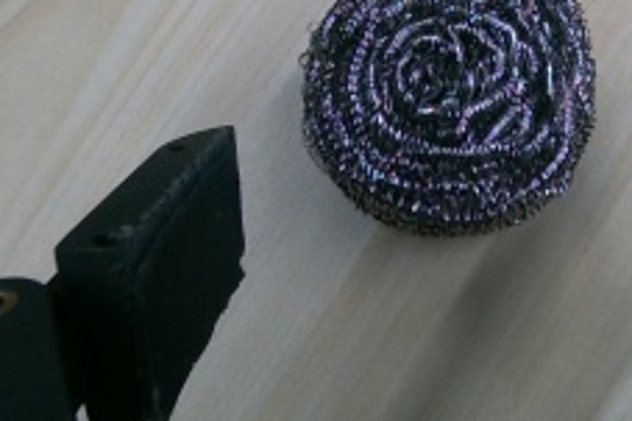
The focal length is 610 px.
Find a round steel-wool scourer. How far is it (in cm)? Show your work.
Position in the image: (449, 65)
Edges: (304, 89), (591, 89)
Size in the image = 591 − 304 = 287 px
True size ≈ 5.3 cm
Depth = focal length × true size / size in the image = 610 × 5.3 / 287 = 11.3 cm
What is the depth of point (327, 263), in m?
0.14
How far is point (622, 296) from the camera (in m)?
0.13
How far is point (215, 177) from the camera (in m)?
0.09
